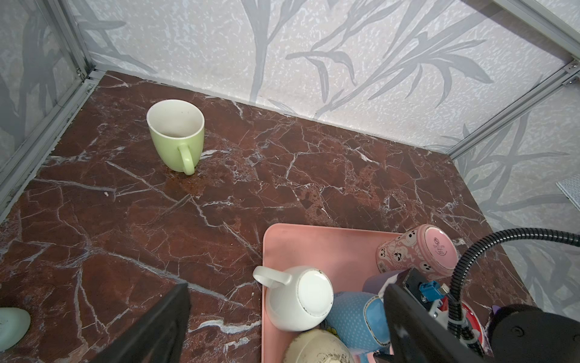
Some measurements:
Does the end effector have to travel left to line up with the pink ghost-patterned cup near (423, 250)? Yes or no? No.
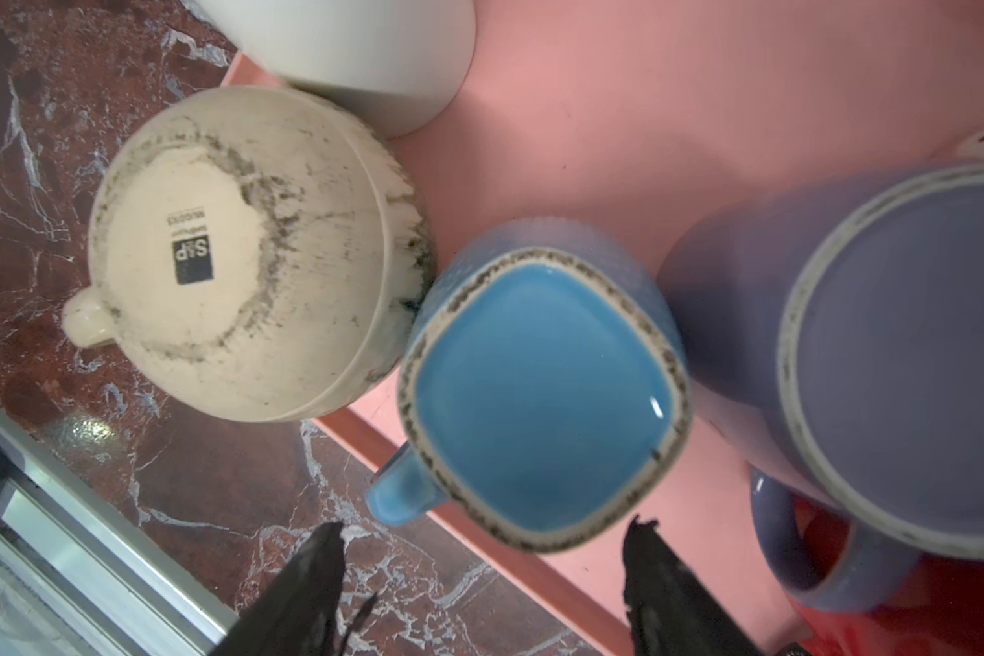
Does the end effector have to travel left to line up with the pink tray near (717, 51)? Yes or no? No.
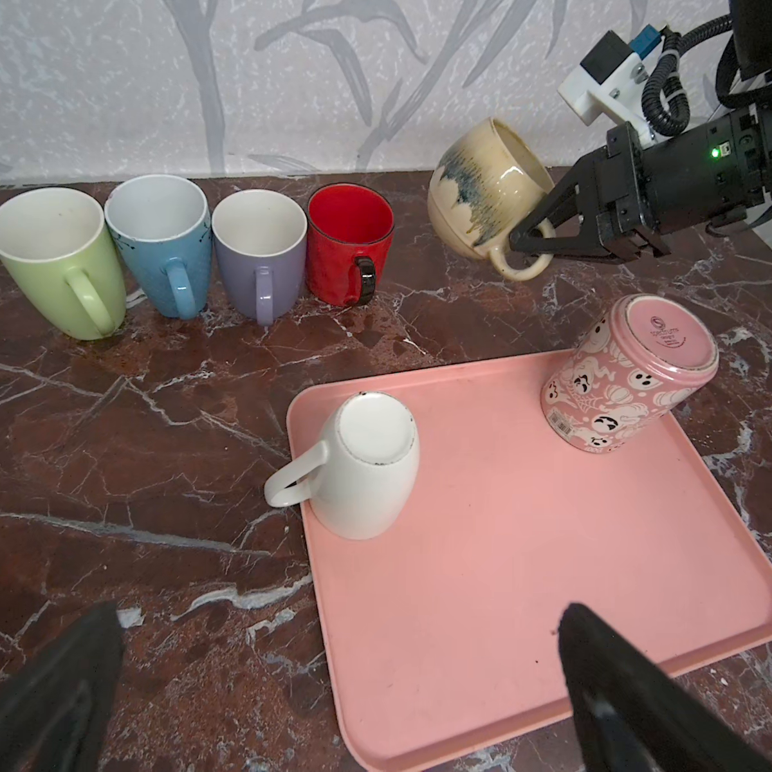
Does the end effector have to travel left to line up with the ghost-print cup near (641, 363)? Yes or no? No.
